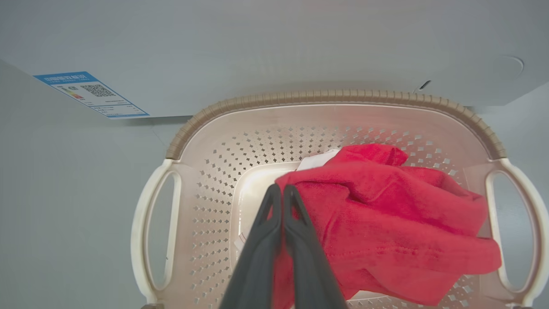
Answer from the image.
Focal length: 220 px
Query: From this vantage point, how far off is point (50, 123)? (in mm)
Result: 286 mm
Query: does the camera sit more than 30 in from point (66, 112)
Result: no
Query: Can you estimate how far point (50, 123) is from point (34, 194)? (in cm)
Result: 9.2 cm
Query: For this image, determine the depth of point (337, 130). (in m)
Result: 0.184 m
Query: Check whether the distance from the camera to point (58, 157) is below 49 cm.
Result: yes
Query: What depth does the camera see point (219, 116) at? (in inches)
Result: 7.2 in
